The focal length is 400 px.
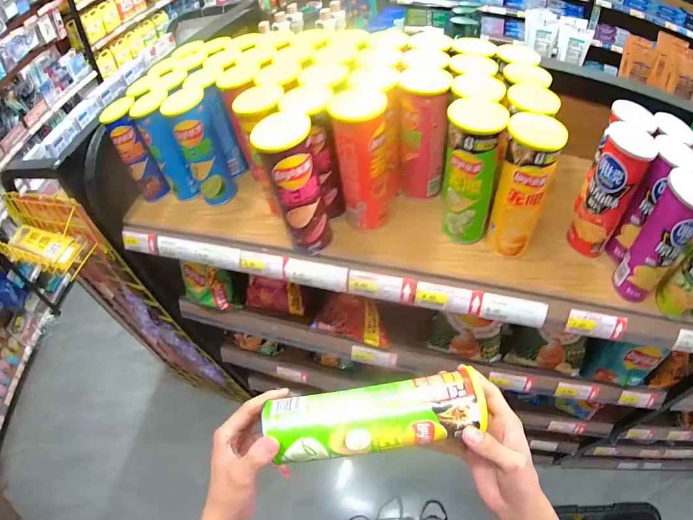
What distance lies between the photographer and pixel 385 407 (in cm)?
33.6

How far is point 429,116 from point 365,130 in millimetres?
92

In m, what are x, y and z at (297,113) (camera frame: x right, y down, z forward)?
(-0.063, -0.176, 0.456)

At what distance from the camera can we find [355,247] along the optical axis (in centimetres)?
59.1

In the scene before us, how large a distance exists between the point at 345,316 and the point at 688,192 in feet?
2.01

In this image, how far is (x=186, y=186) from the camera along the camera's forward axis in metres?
0.68

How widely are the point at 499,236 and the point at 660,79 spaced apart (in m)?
0.75

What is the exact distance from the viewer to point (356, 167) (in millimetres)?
506

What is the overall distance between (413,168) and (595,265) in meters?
0.32

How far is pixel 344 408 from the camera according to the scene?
34.2cm

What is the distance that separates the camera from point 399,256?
57.0 centimetres

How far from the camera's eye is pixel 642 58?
0.67 meters

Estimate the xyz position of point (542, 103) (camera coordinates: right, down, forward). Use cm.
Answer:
(24.5, -20.6, 43.9)

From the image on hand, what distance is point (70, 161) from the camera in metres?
0.60

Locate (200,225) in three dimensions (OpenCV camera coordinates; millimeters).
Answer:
(-257, -62, 666)

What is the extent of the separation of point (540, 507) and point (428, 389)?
0.18 metres

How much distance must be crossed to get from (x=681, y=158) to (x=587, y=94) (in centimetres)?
51.6

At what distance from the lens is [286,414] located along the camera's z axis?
34.6 centimetres

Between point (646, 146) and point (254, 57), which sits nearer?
point (646, 146)

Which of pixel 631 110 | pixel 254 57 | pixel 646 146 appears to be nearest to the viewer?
pixel 646 146

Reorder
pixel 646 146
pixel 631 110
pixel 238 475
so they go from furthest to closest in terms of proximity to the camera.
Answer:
pixel 631 110
pixel 646 146
pixel 238 475

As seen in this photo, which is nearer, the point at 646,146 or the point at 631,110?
the point at 646,146
